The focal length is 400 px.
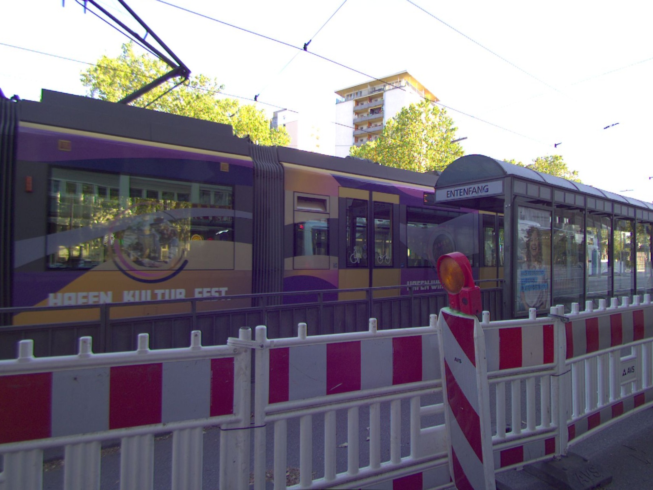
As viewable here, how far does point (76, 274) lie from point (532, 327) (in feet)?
23.4

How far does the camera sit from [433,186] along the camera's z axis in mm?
7960

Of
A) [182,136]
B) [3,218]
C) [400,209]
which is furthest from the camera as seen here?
[400,209]

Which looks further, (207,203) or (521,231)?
(521,231)

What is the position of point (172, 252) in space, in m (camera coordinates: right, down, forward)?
(-2.17, 0.11, 5.71)

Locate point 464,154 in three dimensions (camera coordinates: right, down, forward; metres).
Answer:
(2.54, -1.59, 7.30)

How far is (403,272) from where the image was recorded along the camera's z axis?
325 inches

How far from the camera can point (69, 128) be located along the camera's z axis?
17.3 ft

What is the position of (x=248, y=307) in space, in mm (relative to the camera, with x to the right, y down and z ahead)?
(-1231, 953, 6439)

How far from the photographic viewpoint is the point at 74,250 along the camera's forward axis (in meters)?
5.12

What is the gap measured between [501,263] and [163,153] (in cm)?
549

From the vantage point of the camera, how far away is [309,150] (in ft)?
24.0

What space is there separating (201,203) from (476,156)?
4.72m

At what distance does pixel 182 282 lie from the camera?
19.1 ft

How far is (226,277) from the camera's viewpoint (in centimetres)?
620

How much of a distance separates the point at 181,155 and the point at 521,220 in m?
5.58

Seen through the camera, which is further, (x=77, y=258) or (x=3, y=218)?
(x=3, y=218)

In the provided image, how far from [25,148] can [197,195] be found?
1995 millimetres

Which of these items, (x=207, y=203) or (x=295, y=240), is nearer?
(x=207, y=203)

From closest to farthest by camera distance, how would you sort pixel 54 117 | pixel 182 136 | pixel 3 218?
1. pixel 54 117
2. pixel 182 136
3. pixel 3 218

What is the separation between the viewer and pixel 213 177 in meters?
6.09

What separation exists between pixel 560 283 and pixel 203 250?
10.9 meters

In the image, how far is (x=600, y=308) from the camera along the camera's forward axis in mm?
3173
